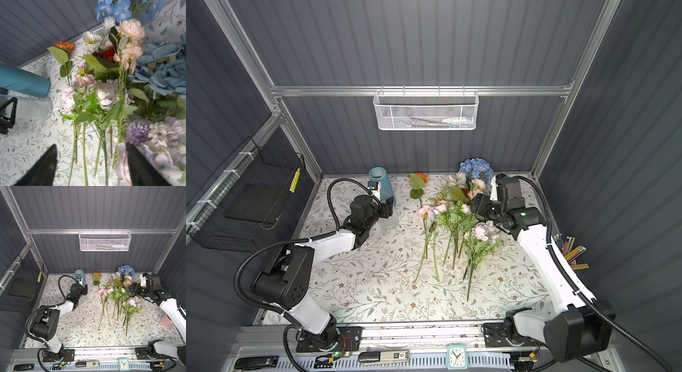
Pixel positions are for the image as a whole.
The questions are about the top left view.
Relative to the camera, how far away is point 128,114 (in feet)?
0.927

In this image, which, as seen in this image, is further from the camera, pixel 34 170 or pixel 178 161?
pixel 178 161

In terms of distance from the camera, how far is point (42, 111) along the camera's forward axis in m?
0.433

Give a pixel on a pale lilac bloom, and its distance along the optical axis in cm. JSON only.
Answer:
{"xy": [123, 161], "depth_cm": 16.4}

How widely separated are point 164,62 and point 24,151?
0.631m

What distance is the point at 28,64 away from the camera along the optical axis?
653 mm

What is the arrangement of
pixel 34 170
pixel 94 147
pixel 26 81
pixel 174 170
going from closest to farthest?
1. pixel 34 170
2. pixel 174 170
3. pixel 94 147
4. pixel 26 81

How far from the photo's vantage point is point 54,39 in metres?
0.545

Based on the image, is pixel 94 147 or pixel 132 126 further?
pixel 94 147

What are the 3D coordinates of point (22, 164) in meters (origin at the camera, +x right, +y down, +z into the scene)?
(-0.318, 0.305, 0.481)

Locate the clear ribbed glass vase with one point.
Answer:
(33,109)

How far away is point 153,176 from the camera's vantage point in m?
0.060

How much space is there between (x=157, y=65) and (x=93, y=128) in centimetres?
25.6

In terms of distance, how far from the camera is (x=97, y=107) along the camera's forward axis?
23.9cm

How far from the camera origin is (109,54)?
280mm

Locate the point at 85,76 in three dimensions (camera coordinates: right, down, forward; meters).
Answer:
(-0.027, -0.053, 0.353)

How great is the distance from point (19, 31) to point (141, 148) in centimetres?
64.5

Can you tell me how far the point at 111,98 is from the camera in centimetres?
22.9

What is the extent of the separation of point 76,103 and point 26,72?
0.981 feet
